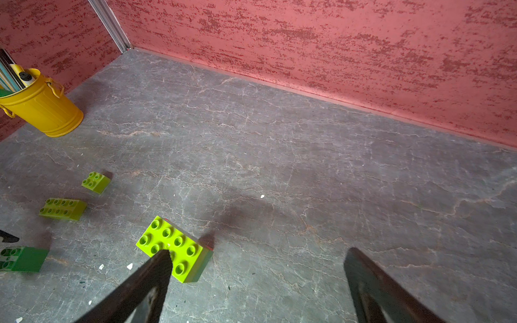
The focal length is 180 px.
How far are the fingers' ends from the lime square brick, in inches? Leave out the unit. 16.2
